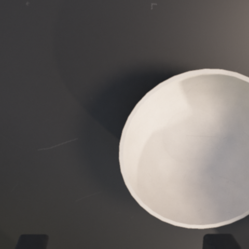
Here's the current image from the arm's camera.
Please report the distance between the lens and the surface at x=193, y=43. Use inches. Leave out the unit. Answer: 11.4
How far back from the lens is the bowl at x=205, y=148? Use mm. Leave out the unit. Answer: 311
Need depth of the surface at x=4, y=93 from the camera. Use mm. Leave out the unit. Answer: 295
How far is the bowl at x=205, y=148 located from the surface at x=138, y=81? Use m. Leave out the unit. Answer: 0.084
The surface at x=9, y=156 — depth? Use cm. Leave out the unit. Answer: 31.0
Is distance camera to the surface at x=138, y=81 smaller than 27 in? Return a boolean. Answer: True
